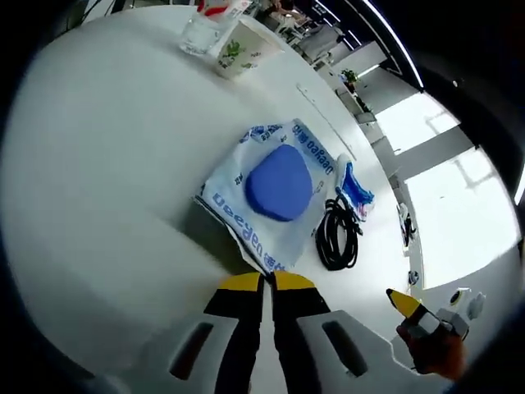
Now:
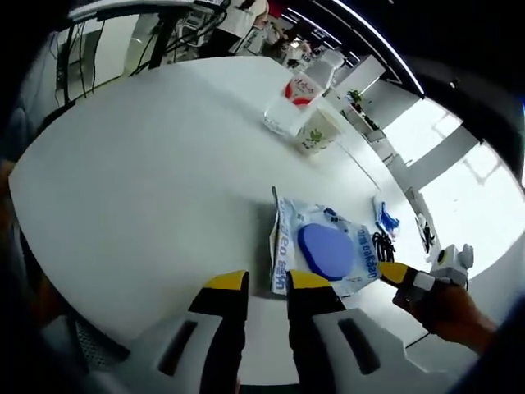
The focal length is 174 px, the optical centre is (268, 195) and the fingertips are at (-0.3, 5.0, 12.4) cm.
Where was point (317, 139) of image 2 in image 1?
[233, 52]
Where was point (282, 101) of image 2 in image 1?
[195, 15]
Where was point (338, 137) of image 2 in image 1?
[266, 49]
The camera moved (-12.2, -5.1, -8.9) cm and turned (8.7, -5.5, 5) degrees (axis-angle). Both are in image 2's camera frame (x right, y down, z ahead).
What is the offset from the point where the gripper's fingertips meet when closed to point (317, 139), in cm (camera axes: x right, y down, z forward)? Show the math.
In image 1: (233, 52)
Lens distortion: too large to triangulate
Depth ≈ 27.6 cm
Right of the camera ≈ 8.3 cm
Down from the camera ≈ -9.6 cm
From the fingertips = (right, down, depth) - fingertips = (8.3, -9.6, 27.6) - (-0.3, 5.0, 12.4) = (8.6, -14.6, 15.2) cm
Would the fingertips close on that exact spot? no
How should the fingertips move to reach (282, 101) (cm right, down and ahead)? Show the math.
In image 1: (195, 15)
Lens distortion: too large to triangulate
Depth ≈ 24.5 cm
Right of the camera ≈ 2.3 cm
Down from the camera ≈ -14.9 cm
From the fingertips = (right, down, depth) - fingertips = (2.3, -14.9, 24.5) - (-0.3, 5.0, 12.4) = (2.6, -19.9, 12.1) cm
Would the fingertips close on that exact spot? no
